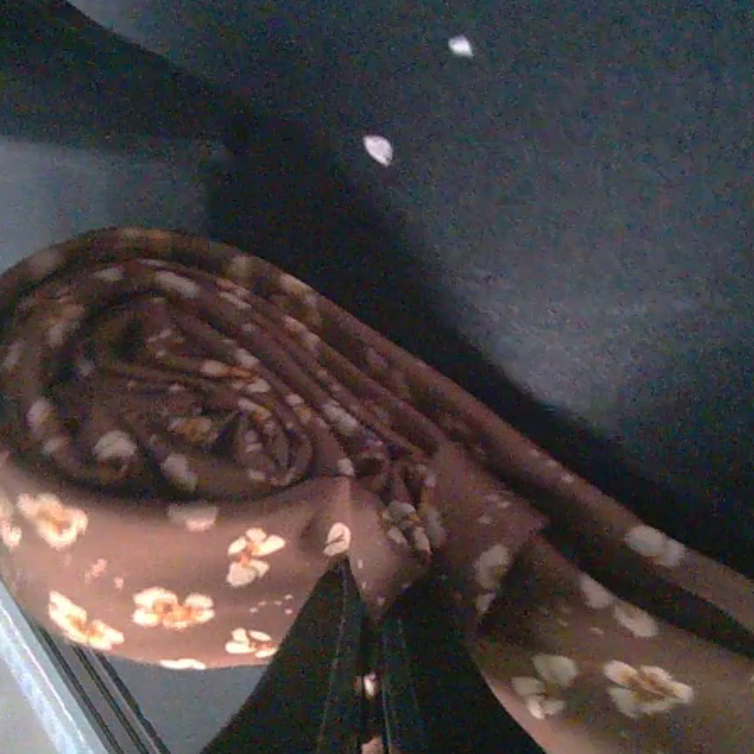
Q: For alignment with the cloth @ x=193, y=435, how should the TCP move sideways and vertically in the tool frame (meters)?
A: left: 0.025, then up: 0.024
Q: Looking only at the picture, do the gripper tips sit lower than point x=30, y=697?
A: no
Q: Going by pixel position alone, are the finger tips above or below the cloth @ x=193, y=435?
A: below
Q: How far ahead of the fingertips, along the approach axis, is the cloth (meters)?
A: 0.006
